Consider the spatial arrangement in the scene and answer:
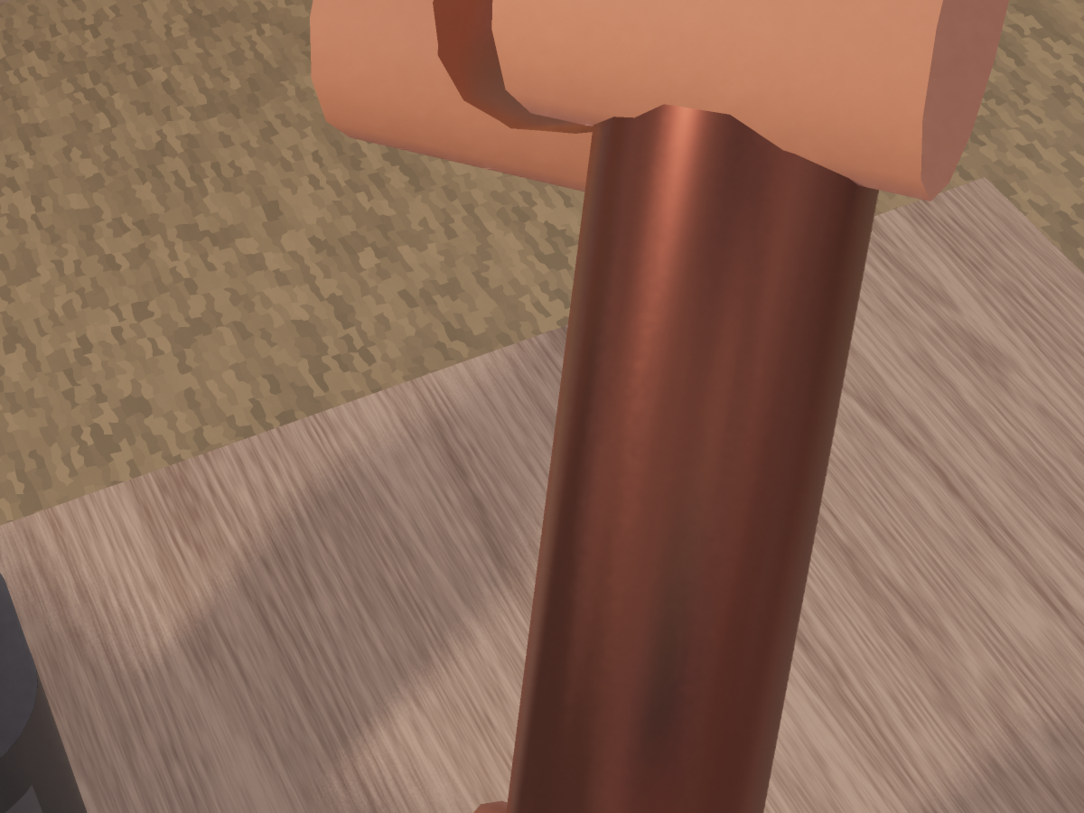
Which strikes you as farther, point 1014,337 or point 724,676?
point 1014,337

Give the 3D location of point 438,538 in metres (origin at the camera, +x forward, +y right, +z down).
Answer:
(0.884, -0.044, 0.057)

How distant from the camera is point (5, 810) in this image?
641mm

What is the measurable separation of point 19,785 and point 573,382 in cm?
27.3

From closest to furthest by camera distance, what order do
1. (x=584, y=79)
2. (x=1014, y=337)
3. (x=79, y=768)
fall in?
(x=584, y=79), (x=79, y=768), (x=1014, y=337)

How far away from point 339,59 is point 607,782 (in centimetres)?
22.6

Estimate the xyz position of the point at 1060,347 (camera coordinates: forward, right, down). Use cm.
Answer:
(95.0, 23.9, -2.7)

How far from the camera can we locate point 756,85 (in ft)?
1.341

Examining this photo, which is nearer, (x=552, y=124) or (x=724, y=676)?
(x=724, y=676)

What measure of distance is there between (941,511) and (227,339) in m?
1.593

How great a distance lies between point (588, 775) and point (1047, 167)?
2.164m

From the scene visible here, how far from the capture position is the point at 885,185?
16.88 inches

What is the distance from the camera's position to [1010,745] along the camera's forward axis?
794 millimetres

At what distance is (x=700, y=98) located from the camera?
41.9cm

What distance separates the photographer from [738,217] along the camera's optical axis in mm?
428

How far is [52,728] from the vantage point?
66.3 centimetres

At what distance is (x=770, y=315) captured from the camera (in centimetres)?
43.7

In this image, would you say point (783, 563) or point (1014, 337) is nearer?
point (783, 563)

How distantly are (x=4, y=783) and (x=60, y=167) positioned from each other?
6.818 ft

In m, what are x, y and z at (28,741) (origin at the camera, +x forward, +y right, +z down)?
(0.640, -0.159, 0.104)

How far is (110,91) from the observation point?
2.733 m

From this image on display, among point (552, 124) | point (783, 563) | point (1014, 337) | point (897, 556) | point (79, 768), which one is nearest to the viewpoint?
point (783, 563)

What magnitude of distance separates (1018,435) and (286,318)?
1.575m
